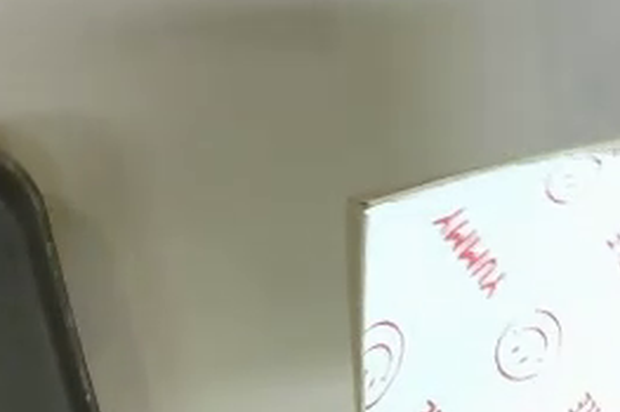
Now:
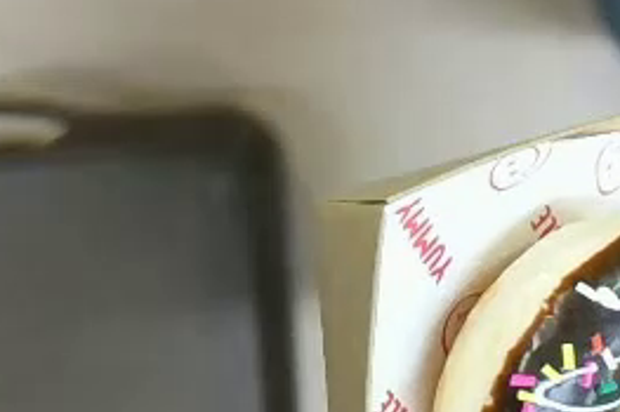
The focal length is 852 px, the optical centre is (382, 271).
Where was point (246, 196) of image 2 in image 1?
[26, 245]
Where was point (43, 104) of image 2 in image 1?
out of view
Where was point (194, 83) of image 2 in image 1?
out of view
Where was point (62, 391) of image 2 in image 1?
out of view
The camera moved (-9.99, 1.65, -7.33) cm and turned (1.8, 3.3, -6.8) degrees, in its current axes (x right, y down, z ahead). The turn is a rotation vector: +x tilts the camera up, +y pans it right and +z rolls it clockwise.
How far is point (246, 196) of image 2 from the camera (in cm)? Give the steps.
In image 1: (26, 245)
Lens distortion: too large to triangulate
Depth by eye ≈ 39.6 cm
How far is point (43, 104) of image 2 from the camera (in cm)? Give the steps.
In image 1: out of view, so can't triangulate
Depth by eye ≈ 34.1 cm
